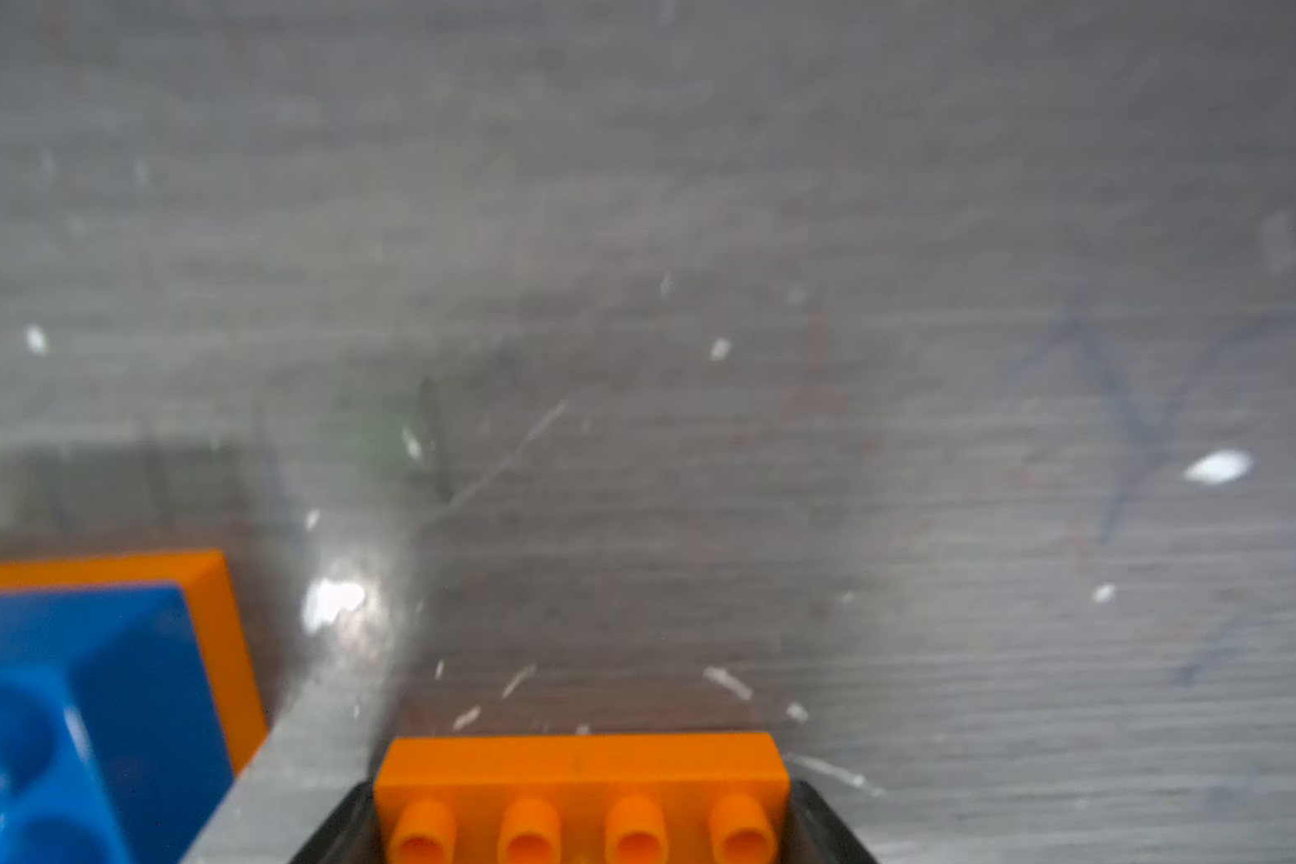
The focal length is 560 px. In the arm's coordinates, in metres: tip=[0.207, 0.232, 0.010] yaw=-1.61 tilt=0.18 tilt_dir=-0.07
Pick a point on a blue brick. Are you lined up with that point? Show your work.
Blue brick: at (31, 775)
Going straight down, the gripper lands at: (604, 808)
Gap right in the picture ≈ -0.056 m
Gap up in the picture ≈ 0.034 m
Picture right, in the arm's axes = (cos(yaw), sin(yaw)) = (cos(-1.61), sin(-1.61)) = (-0.039, -0.999)
Picture up, in the arm's axes = (-sin(yaw), cos(yaw)) = (0.999, -0.039)
Move = gap right × picture right + gap up × picture up = -0.056 × (-0.039, -0.999) + 0.034 × (0.999, -0.039) = (0.036, 0.055) m
Target = tip + move = (0.207, 0.232) + (0.036, 0.055) = (0.243, 0.287) m
Length of the move = √(0.036² + 0.055²) = 0.066 m
Lined up (within 0.02 m)? 0.066 ≥ 0.02, so no
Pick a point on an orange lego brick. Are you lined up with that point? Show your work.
Orange lego brick: at (552, 841)
Going straight down, the gripper lands at: (604, 808)
Gap right in the picture ≈ -0.007 m
Gap up in the picture ≈ 0.008 m (measured in the arm's xy plane; from this camera angle, the point appears below the landing spot)
Picture right, in the arm's axes = (cos(yaw), sin(yaw)) = (cos(-1.61), sin(-1.61)) = (-0.039, -0.999)
Picture up, in the arm's axes = (-sin(yaw), cos(yaw)) = (0.999, -0.039)
Move = gap right × picture right + gap up × picture up = -0.007 × (-0.039, -0.999) + 0.008 × (0.999, -0.039) = (0.008, 0.007) m
Target = tip + move = (0.207, 0.232) + (0.008, 0.007) = (0.215, 0.239) m
Length of the move = √(0.008² + 0.007²) = 0.011 m
Lined up (within 0.02 m)? 0.011 < 0.02, so yes
